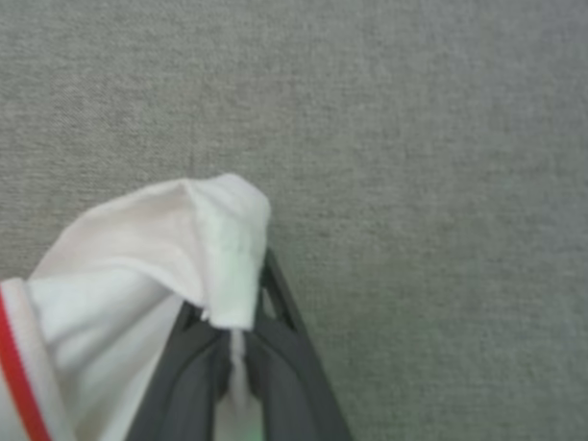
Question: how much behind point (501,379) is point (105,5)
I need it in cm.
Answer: 3.6 cm.

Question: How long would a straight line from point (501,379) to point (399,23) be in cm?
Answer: 13.5 cm.

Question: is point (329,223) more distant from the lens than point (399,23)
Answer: Nope.

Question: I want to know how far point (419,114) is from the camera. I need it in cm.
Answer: 17.8 cm.

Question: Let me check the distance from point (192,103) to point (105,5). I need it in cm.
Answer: 6.2 cm.

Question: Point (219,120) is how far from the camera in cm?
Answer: 16.9 cm.

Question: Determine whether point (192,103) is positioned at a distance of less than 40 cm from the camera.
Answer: Yep.

